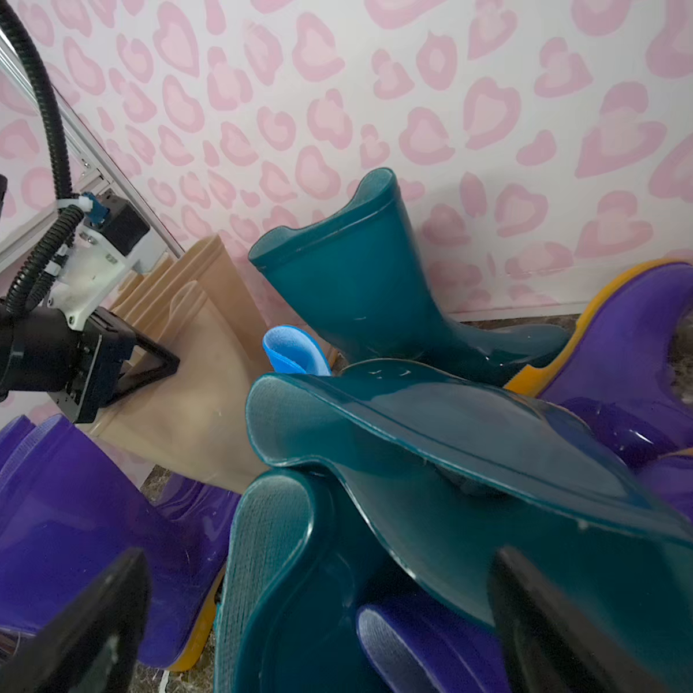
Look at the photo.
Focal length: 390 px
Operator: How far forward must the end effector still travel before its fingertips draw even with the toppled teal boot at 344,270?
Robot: Along the gripper's pointing direction, the toppled teal boot at 344,270 lies ahead of the fingertips by 29.5 centimetres.
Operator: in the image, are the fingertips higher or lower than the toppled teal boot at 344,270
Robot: The fingertips are lower in the image.
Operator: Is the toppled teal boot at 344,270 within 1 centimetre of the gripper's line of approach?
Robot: No.
